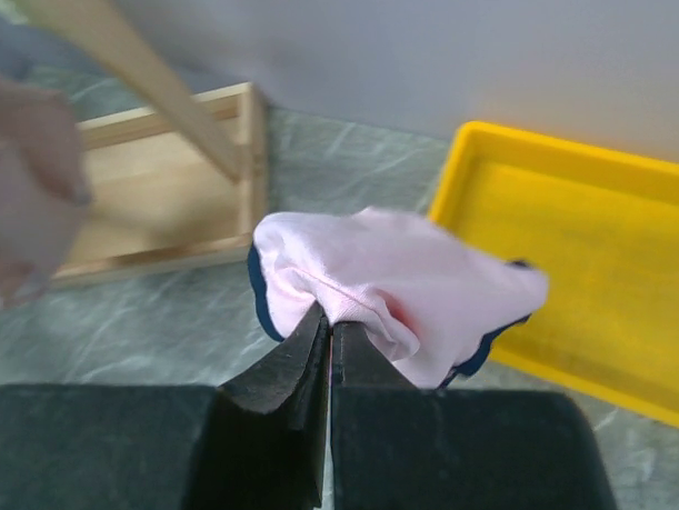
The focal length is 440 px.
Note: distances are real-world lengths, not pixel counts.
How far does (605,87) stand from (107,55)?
1.402 feet

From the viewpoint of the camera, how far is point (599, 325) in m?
0.459

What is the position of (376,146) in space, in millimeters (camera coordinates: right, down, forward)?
(49, -145, 582)

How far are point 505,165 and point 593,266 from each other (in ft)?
0.507

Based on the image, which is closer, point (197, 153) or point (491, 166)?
point (491, 166)

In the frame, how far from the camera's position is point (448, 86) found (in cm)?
46.2

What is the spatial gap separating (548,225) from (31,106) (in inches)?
21.32

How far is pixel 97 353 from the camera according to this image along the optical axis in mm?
601

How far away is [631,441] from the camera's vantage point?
425mm

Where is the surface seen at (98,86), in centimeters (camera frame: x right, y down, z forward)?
(-40.9, -28.6, 74.2)

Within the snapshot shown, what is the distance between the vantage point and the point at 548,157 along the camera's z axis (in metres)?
0.482

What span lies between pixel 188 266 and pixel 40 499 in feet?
1.922

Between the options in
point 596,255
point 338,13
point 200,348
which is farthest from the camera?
point 200,348

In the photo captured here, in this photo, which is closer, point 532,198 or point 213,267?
point 532,198

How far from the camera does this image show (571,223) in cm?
49.2

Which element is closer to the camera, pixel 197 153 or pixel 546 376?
pixel 546 376

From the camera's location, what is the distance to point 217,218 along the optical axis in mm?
604

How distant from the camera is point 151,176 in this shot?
25.67 inches

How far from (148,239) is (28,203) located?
0.724 feet

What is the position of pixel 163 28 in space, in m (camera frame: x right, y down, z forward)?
(-0.220, -0.284, 0.547)

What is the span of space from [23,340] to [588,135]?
30.96 inches

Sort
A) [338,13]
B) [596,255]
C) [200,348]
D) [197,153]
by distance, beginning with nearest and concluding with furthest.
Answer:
1. [338,13]
2. [596,255]
3. [200,348]
4. [197,153]

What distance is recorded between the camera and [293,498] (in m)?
0.069
